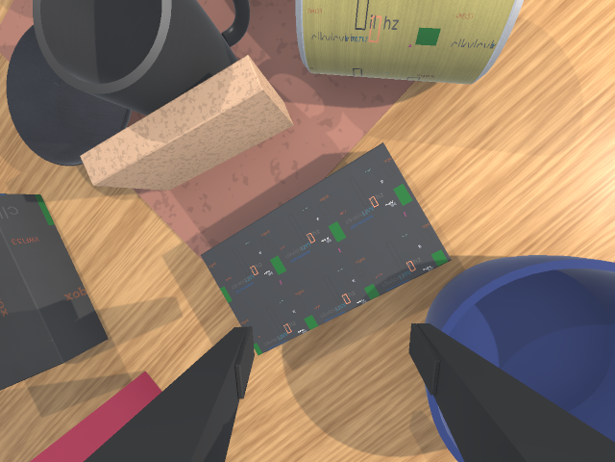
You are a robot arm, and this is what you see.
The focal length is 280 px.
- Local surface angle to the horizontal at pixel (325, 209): 0 deg
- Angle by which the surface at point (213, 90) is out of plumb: 90 deg
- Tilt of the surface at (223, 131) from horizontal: 90 deg
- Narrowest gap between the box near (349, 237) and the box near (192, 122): 52 millimeters
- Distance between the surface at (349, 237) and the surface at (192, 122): 121 millimeters
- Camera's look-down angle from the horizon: 78 deg
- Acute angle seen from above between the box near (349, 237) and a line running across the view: 31 deg
